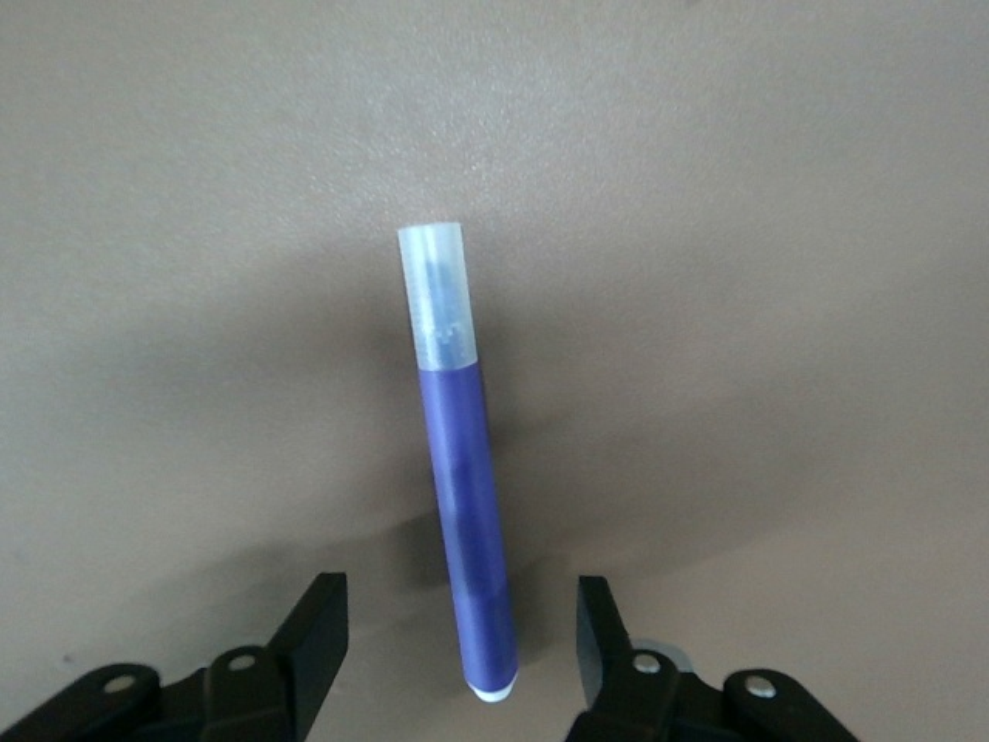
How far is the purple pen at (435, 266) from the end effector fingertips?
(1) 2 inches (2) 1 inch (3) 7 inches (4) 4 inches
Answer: 4
